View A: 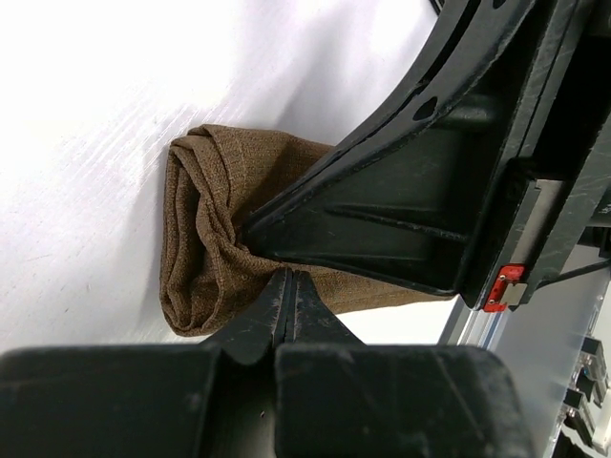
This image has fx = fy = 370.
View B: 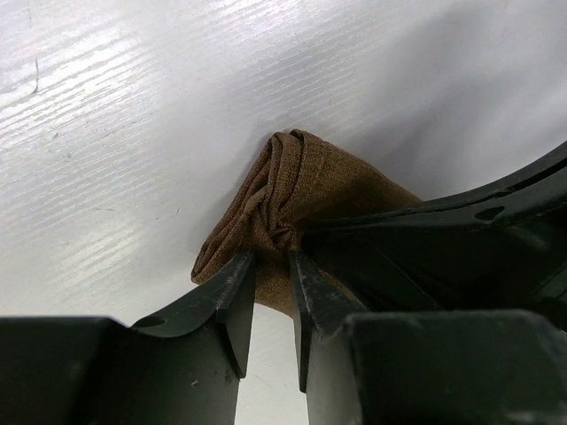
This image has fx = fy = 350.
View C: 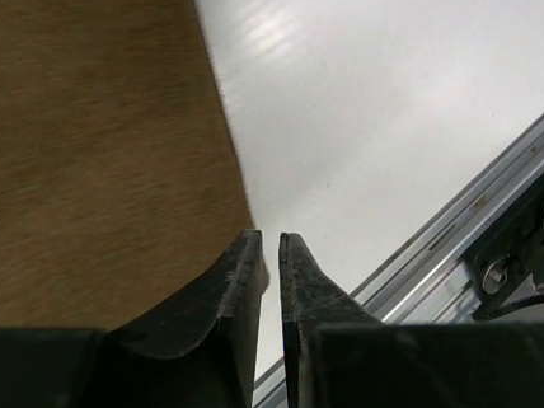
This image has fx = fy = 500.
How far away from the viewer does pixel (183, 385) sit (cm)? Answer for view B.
5.8 centimetres
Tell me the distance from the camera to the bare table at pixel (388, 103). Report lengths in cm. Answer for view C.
28.3 centimetres
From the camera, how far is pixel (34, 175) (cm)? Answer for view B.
14.0 centimetres
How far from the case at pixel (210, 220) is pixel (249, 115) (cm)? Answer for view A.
5.8 centimetres
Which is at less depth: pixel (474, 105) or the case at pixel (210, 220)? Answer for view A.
Pixel (474, 105)
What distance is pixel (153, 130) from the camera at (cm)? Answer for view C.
21.6 centimetres
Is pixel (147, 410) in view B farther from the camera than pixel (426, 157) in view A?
No
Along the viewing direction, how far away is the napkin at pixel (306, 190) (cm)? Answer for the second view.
15.0 centimetres
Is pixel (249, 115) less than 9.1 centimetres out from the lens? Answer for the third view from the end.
No
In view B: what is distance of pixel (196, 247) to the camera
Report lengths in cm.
17.3 centimetres
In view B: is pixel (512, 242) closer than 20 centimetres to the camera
Yes
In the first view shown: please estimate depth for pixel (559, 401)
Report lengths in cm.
69.5 centimetres
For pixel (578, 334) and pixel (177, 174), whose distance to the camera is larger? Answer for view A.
Pixel (578, 334)
